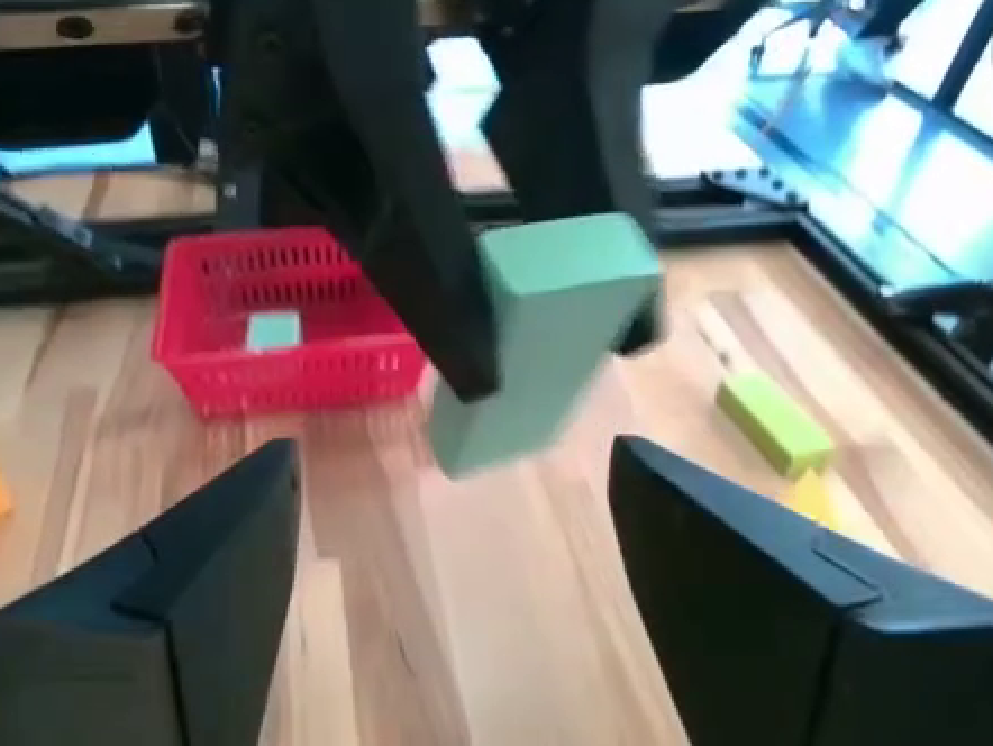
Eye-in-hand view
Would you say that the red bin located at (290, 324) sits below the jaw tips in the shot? No
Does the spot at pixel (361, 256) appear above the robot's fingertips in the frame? Yes
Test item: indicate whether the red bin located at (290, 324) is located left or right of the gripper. Left
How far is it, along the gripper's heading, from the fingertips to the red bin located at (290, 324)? 31.4 centimetres
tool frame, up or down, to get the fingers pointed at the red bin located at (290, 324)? Down
